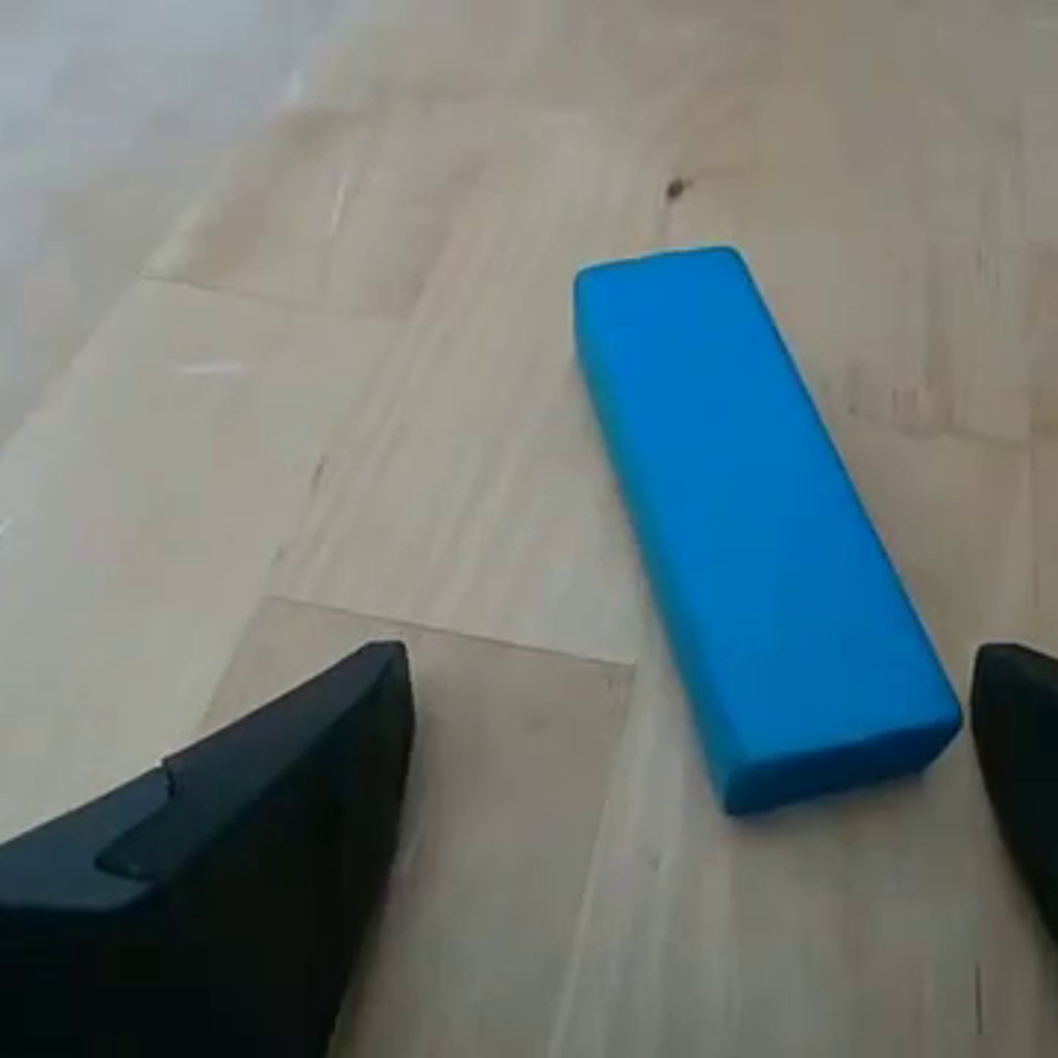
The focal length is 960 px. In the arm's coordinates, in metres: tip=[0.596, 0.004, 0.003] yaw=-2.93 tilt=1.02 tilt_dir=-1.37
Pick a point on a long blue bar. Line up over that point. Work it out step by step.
Long blue bar: at (759, 527)
Going straight down, the gripper lands at: (683, 704)
Error right in the picture ≈ 0.008 m
Error up in the picture ≈ 0.015 m
Picture right, in the arm's axes = (cos(yaw), sin(yaw)) = (cos(-2.93), sin(-2.93)) = (-0.978, -0.210)
Picture up, in the arm's axes = (-sin(yaw), cos(yaw)) = (0.210, -0.978)
Move = error right × picture right + error up × picture up = 0.008 × (-0.978, -0.210) + 0.015 × (0.210, -0.978) = (-0.005, -0.016) m
New position = tip + move = (0.596, 0.004) + (-0.005, -0.016) = (0.591, -0.012) m
Distance to move = √((-0.005)² + (-0.016)²) = 0.017 m
Lined up already (within 0.02 m)? 0.017 < 0.02, so yes
